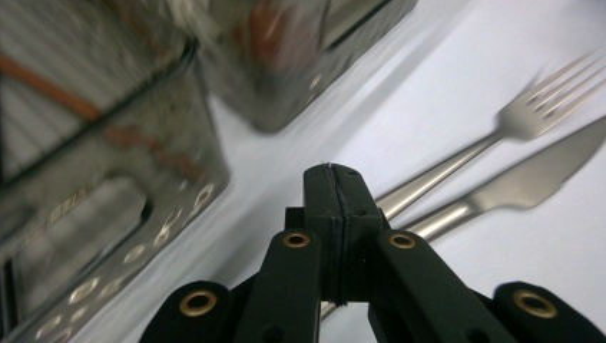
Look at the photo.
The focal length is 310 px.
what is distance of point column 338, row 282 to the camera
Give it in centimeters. 8.0 centimeters
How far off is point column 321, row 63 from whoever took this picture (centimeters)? 14.7 centimeters
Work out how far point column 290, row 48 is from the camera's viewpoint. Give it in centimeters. 11.6 centimeters
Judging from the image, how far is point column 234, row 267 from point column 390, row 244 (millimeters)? 80 millimeters
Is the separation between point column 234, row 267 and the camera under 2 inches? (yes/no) no
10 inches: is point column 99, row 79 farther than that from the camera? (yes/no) no
